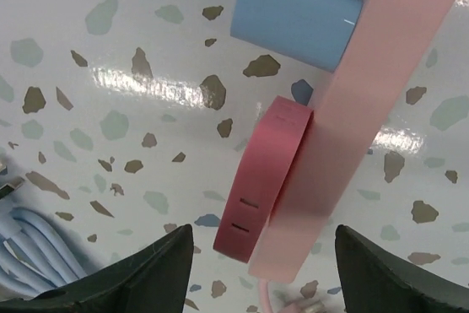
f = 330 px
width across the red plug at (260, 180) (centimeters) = 1.7
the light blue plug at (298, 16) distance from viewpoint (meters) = 0.117
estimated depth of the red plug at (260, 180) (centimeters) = 12.3
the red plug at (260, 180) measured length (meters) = 0.070
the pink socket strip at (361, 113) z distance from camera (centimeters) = 13.4
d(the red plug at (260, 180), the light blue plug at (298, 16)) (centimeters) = 6.0
